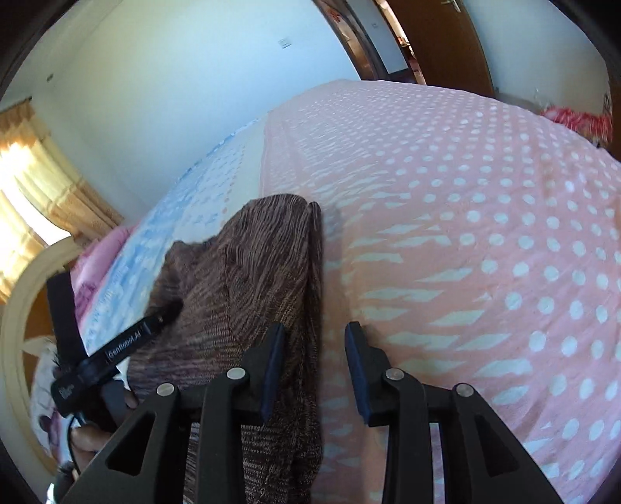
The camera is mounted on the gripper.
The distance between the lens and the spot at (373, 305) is 12.3 cm.
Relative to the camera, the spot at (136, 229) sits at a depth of 94.0 cm.
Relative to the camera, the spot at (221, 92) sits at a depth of 149.9 cm.
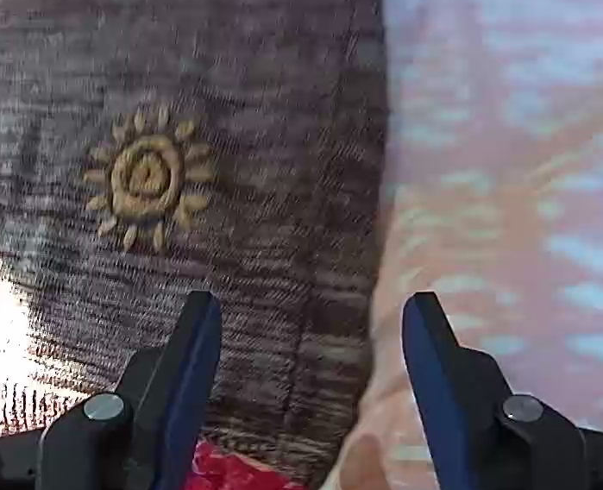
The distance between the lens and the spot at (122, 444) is 7.1 cm.
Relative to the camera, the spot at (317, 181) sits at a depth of 19.0 cm.
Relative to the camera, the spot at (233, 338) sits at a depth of 17.4 cm.
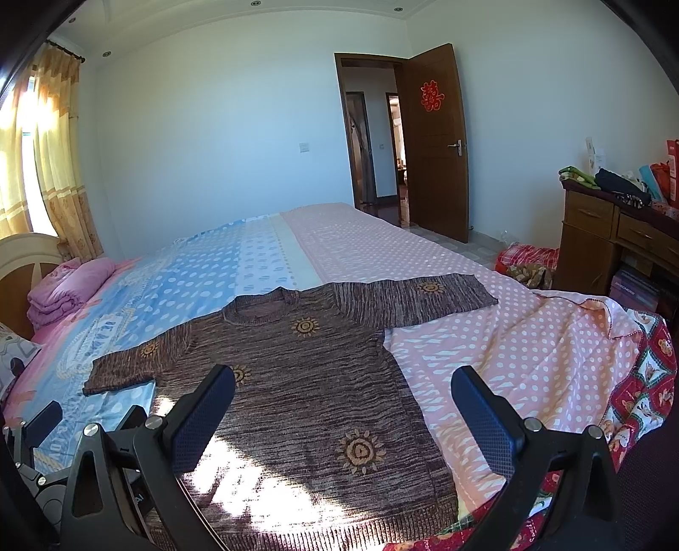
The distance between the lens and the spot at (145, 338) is 50.1 cm.
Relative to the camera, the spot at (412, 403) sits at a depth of 30.0 cm.
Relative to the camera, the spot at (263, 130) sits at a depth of 196.8 cm.
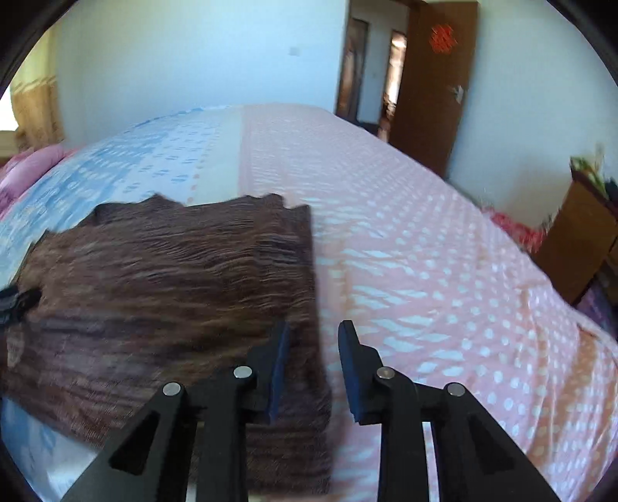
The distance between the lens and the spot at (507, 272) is 20.4 cm.
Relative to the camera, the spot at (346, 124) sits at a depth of 65.7 cm.
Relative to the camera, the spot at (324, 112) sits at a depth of 82.7 cm.
